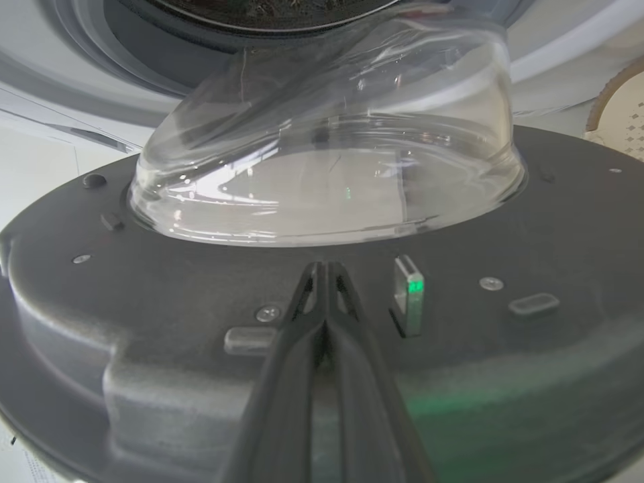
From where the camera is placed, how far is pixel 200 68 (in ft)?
1.037

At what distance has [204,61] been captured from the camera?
1.036 ft

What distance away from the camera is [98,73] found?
28.2 cm

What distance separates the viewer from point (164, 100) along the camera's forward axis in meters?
0.336

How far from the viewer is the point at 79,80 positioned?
0.943 ft

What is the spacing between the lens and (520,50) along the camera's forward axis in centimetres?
27.0

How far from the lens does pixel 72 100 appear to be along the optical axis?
0.303 meters

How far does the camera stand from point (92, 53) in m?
0.256

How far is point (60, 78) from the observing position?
27.9cm
